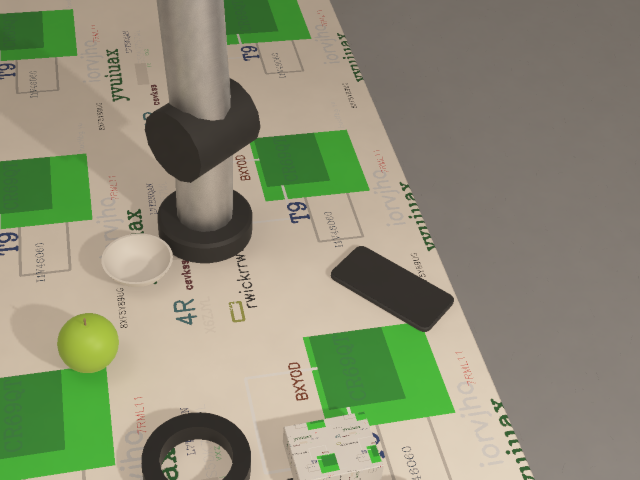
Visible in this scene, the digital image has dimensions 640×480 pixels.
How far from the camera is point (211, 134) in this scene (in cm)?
112.9

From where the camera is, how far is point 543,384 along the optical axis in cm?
201.0

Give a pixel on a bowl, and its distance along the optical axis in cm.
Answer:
[137, 259], 124.9 cm

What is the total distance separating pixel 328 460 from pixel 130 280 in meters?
0.36

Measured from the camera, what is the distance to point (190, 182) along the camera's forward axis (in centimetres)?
116.1

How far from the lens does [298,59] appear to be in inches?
62.64

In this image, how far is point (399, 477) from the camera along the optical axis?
3.455 ft

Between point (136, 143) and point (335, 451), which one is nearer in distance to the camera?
point (335, 451)

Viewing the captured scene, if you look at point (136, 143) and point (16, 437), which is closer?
point (16, 437)

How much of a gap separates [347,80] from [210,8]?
53.9 centimetres

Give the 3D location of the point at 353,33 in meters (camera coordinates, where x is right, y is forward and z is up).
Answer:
(0.098, 2.883, 0.603)

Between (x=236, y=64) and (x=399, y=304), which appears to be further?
(x=236, y=64)

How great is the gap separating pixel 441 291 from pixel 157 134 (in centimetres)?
39.9

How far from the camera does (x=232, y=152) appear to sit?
1.17 metres

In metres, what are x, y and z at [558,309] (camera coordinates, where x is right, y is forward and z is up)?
(0.521, 2.160, -0.152)

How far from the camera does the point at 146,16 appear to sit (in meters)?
1.65

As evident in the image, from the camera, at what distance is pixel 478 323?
2116mm

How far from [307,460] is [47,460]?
27.4 cm
